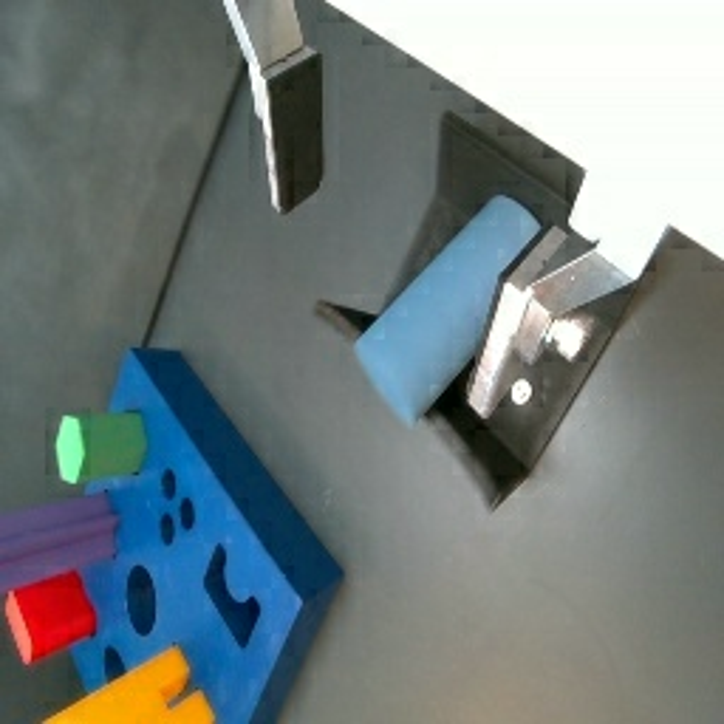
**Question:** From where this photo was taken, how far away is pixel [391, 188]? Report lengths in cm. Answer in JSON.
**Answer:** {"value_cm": 30.3}

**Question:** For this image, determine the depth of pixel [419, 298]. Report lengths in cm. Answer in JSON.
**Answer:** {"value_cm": 21.5}

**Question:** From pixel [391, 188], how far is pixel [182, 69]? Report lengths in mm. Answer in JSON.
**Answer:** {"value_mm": 202}

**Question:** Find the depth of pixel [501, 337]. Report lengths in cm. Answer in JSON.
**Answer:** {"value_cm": 11.5}

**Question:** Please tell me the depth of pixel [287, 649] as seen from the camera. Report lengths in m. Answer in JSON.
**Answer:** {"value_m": 0.291}

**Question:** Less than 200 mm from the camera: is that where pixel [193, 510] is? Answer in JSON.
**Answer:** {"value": false}

